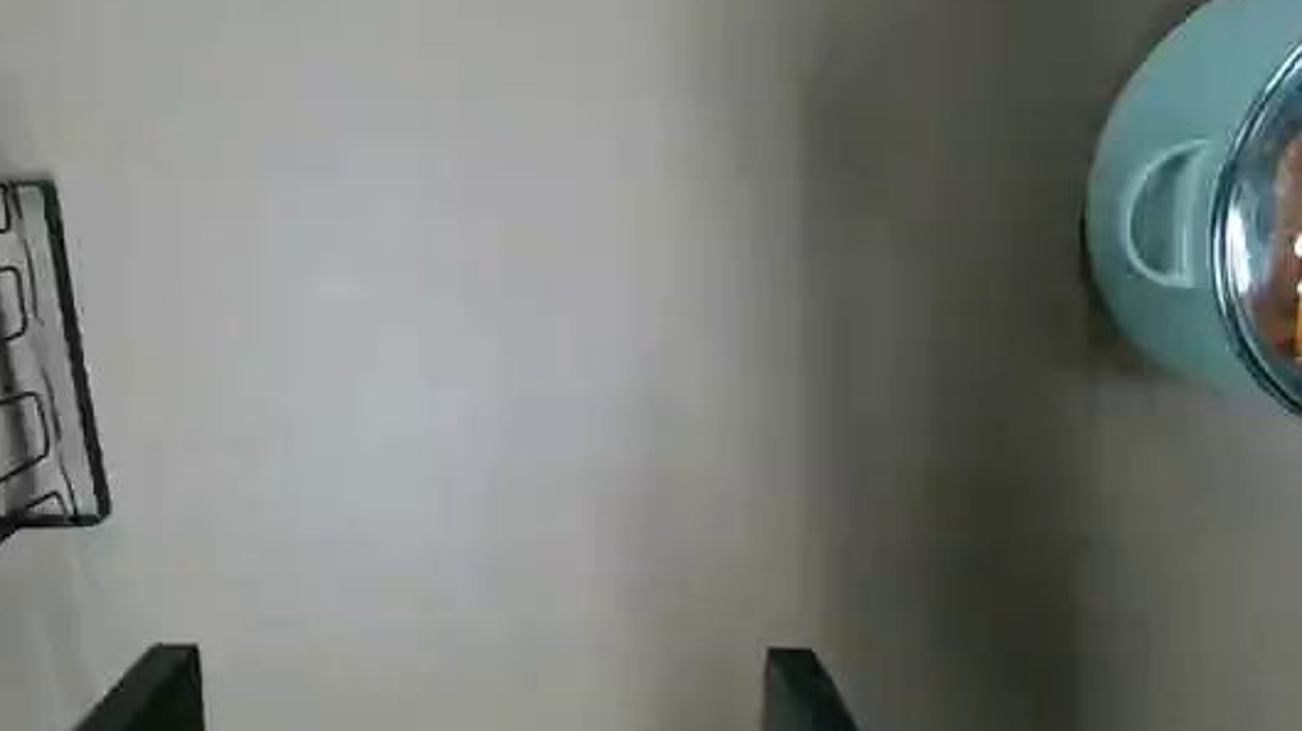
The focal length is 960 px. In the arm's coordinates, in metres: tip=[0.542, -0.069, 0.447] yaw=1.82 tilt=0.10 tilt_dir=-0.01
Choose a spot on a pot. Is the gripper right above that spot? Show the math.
Pot: at (1226, 215)
Spot straight below the gripper: (557, 272)
Offset right in the picture ≈ 0.313 m
Offset up in the picture ≈ 0.045 m
Picture right, in the arm's axes = (cos(yaw), sin(yaw)) = (cos(1.82), sin(1.82)) = (-0.247, 0.969)
Picture up, in the arm's axes = (-sin(yaw), cos(yaw)) = (-0.969, -0.247)
Move = offset right * picture right + offset up * picture up = 0.313 * (-0.247, 0.969) + 0.045 * (-0.969, -0.247) = (-0.121, 0.292) m
New position = tip + move = (0.542, -0.069) + (-0.121, 0.292) = (0.421, 0.223) m
Length of the move = sqrt((-0.121)^2 + 0.292^2) = 0.316 m
Lined up (within 0.02 m)? 0.316 >= 0.02, so no
